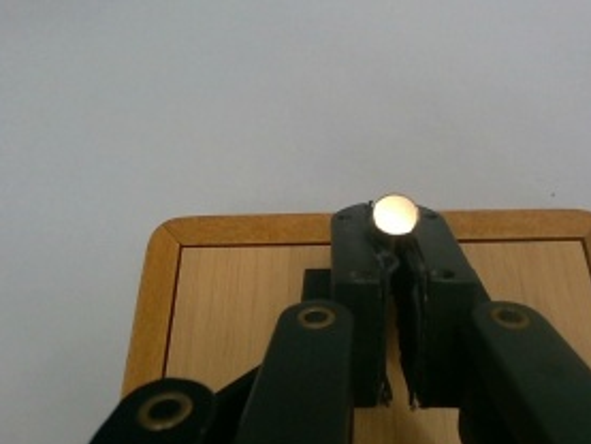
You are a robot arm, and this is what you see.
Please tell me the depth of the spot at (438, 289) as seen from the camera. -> Close to 6.8 centimetres.
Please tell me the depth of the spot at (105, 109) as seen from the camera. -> Close to 19.7 centimetres.
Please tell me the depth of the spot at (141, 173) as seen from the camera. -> Close to 17.9 centimetres.
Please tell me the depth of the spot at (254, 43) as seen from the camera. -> Close to 21.0 centimetres.
